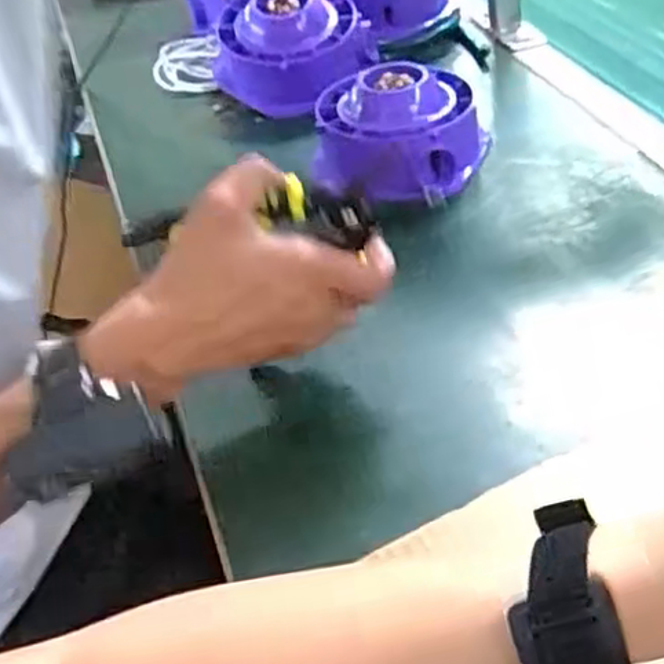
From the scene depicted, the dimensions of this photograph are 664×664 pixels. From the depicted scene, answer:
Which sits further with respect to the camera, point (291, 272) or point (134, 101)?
point (134, 101)

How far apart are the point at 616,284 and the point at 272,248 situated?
242 mm

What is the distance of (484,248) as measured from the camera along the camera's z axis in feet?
2.000

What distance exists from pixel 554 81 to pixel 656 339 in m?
0.369

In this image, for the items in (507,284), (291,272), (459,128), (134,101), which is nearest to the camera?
(291,272)

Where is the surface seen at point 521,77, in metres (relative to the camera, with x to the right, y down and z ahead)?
(0.180, -0.241, 0.814)

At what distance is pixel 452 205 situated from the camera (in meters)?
0.654

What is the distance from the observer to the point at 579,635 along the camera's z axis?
0.931 ft

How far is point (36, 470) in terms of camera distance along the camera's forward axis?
0.423 m

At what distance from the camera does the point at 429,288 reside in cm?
58.6

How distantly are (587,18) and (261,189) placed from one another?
660 mm

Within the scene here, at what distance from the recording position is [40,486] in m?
0.428

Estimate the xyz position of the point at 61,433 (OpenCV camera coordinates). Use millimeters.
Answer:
(-123, 48, 427)

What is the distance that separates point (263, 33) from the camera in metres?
0.810

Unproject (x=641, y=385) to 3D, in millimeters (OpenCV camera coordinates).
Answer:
(189, 32, 510)

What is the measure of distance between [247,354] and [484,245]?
216 mm

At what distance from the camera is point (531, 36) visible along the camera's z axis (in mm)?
866

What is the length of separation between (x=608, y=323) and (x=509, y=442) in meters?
0.122

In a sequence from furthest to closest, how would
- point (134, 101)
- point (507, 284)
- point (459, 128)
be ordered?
point (134, 101) > point (459, 128) > point (507, 284)

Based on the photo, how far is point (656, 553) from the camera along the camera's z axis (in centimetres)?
28.1

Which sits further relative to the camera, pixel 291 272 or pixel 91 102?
pixel 91 102

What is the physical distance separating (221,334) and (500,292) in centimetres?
20.3
